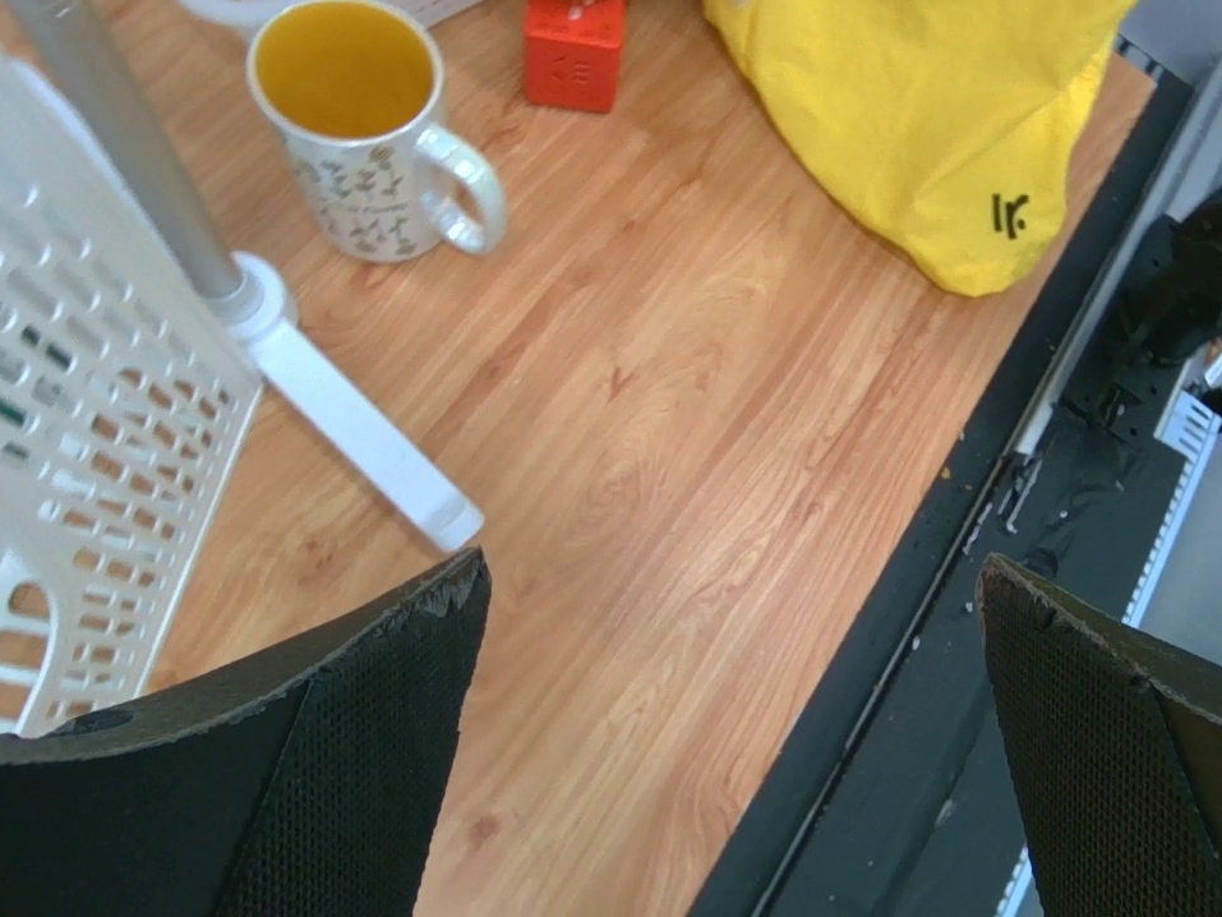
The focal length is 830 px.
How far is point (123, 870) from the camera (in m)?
0.061
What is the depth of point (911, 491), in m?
0.542
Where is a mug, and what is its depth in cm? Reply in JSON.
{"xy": [346, 69], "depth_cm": 43.0}
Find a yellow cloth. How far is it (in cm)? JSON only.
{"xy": [931, 91], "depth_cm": 53.3}
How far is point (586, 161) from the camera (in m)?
0.553
